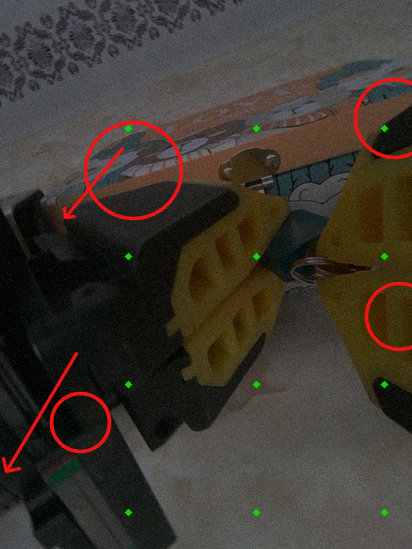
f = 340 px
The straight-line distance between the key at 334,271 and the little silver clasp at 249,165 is 5.6 centimeters.
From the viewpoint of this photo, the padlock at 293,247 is 9.7 centimeters away.
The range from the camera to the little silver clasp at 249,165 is 11.9 centimeters.
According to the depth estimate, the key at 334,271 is 8.1 centimeters from the camera.
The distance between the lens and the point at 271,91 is 20.2 centimeters.
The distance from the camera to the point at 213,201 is 7.8 centimeters.
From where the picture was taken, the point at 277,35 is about 43.3 centimeters away.
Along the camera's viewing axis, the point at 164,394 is 7.5 centimeters out.
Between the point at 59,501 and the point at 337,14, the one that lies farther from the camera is the point at 337,14.
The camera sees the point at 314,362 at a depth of 17.6 centimeters.
